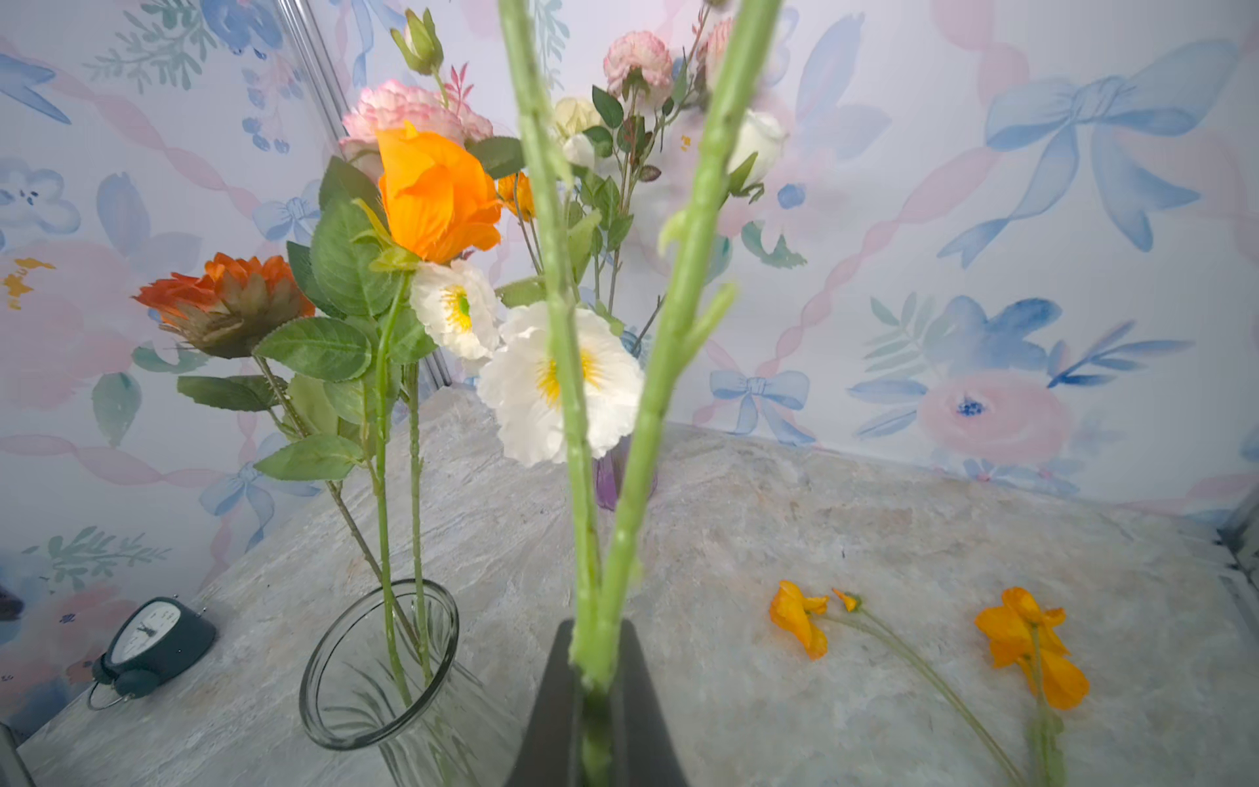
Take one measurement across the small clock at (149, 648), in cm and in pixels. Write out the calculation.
True size ~ 8.9 cm
Edges: (124, 624), (177, 675)
Size in the image = sqrt((177 - 124)**2 + (675 - 624)**2) = 74 px
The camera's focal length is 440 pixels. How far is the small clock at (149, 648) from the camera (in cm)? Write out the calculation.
Distance from the camera = focal length * true size / size in the image = 440 * 8.9 / 74 = 52.9 cm
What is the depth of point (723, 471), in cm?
64.2
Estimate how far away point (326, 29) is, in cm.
68.6
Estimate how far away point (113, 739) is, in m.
0.481
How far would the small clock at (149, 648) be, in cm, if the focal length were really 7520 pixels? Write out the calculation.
Distance from the camera = focal length * true size / size in the image = 7520 * 8.9 / 74 = 904.4 cm
